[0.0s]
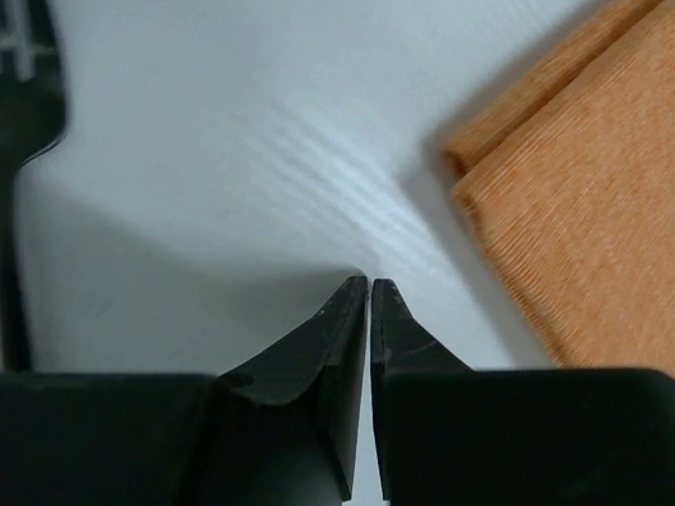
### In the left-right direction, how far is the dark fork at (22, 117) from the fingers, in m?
0.074m to the left.

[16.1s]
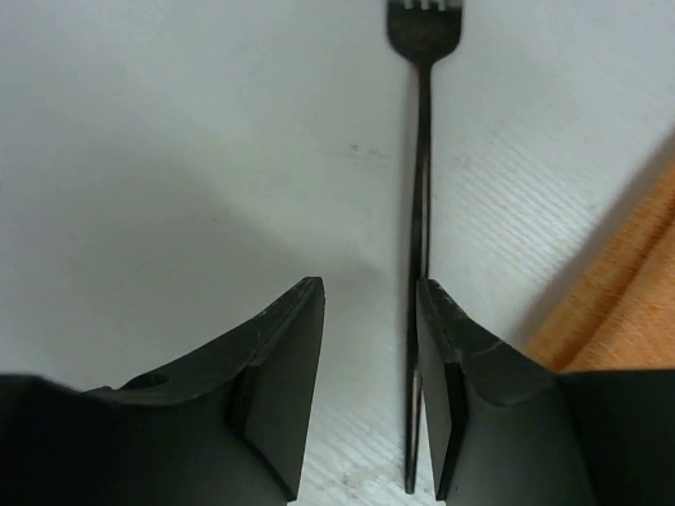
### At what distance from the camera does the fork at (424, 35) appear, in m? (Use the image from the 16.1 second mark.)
Roughly 0.172m.

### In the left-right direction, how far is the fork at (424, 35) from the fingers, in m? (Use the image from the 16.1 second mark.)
0.016m to the right.

